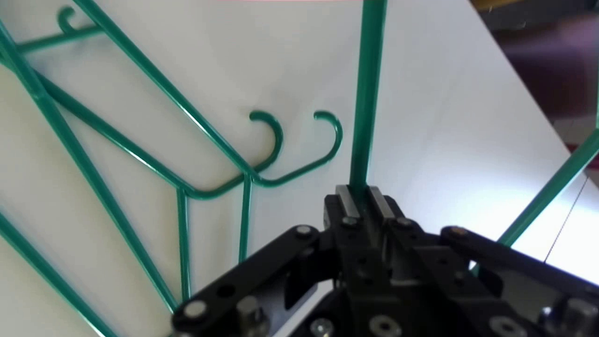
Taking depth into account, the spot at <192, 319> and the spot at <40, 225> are 22.9 cm apart.
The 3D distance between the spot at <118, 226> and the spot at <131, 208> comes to 1.8 cm.
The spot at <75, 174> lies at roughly 24.1 cm from the camera.
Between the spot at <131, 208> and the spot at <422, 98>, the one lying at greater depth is the spot at <422, 98>.
